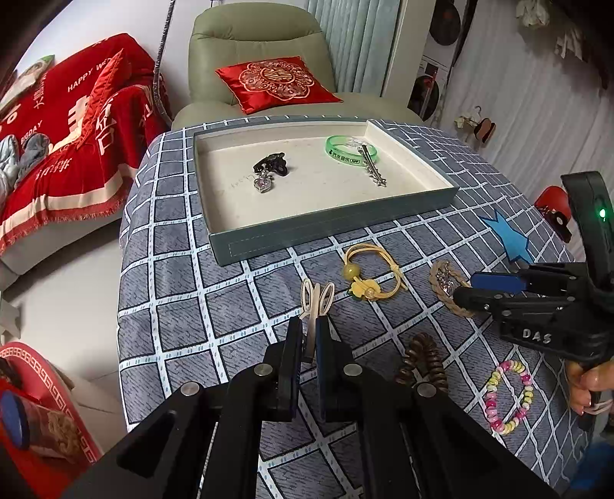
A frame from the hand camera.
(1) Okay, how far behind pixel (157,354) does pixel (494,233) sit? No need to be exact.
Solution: 13 cm
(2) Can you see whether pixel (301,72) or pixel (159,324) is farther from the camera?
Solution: pixel (301,72)
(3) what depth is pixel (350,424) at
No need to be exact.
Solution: 12 cm
